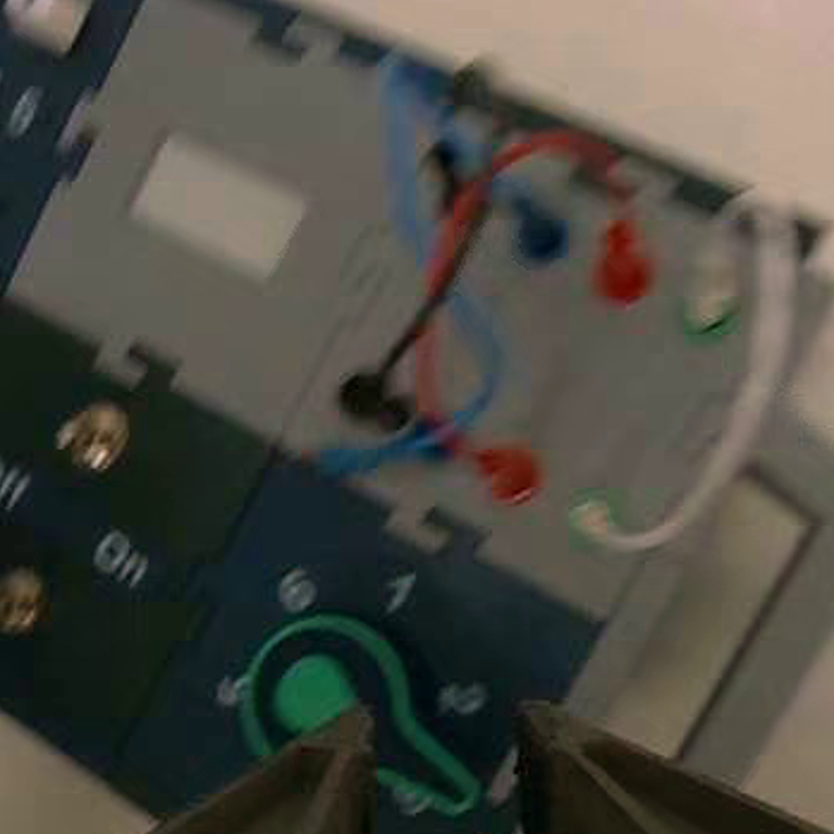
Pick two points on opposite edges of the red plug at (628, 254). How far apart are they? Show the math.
Physical span ≈ 1.9 cm
Opposite edges: (619, 302), (634, 227)
Span in the image = sqrt((634 - 619)^2 + (302 - 227)^2) = 76 px
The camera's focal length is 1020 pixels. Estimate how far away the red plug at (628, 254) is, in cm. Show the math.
Distance from the camera = focal length * physical span / span in the image = 1020 * 1.9 / 76 = 25.5 cm
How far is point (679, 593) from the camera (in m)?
0.262
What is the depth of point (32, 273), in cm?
29.5
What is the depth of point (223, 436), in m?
0.278
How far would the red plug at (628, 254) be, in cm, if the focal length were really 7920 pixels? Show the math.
Distance from the camera = focal length * physical span / span in the image = 7920 * 1.9 / 76 = 198.0 cm
